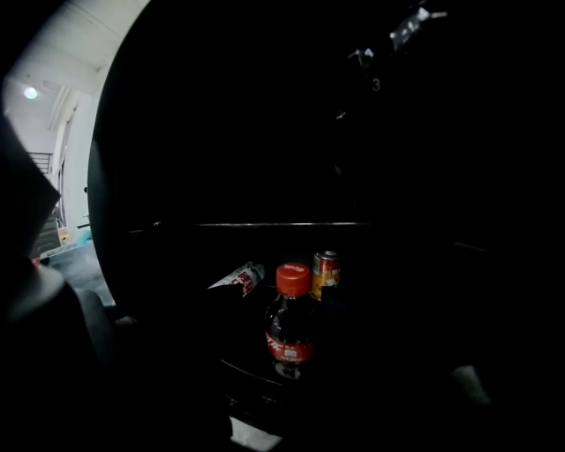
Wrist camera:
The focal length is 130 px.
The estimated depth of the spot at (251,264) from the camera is 0.345 m.
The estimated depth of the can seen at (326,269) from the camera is 0.242 m.
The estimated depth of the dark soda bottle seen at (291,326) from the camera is 0.084 m.
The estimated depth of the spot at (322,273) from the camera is 0.246 m.
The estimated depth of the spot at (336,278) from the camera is 0.240 m.
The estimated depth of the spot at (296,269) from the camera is 0.111 m.
